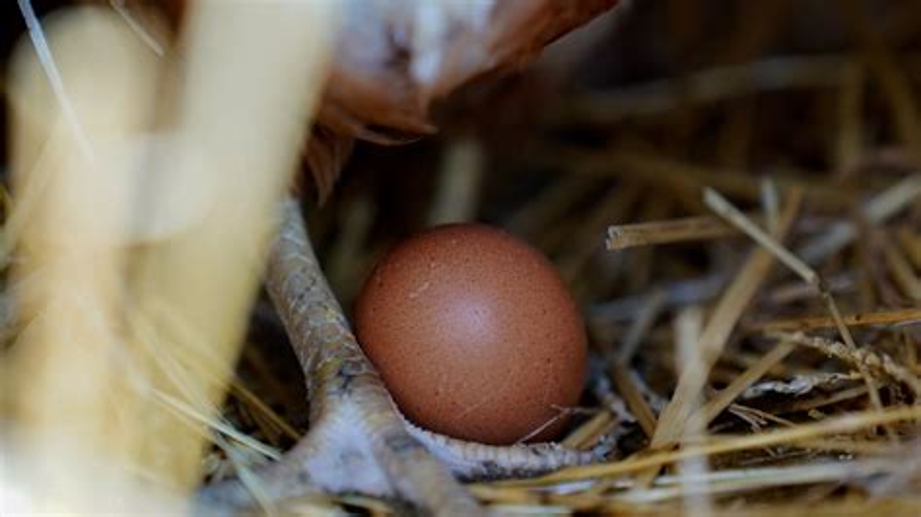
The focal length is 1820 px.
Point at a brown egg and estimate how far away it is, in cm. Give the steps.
Position in the image: (475, 335)
Endpoints: (383, 261), (562, 420)
Apparent size = sqrt((562 - 383)^2 + (420 - 261)^2) = 239 px
Actual size ≈ 4.6 cm
Distance from the camera = focal length * actual size / apparent size = 1820 * 4.6 / 239 = 35.0 cm
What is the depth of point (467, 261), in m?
0.353
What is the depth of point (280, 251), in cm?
36.9
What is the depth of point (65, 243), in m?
0.358
